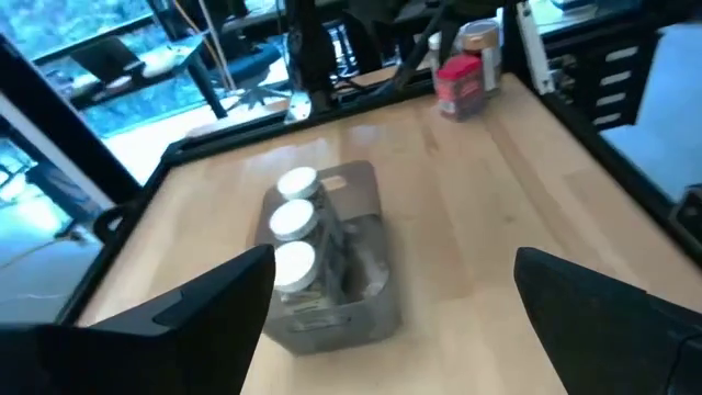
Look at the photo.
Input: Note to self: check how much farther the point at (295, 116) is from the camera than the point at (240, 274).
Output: approx. 63.2 cm
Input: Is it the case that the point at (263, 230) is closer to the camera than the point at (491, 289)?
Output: nope
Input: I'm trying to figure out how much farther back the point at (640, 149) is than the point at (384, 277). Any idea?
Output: approx. 104.3 cm
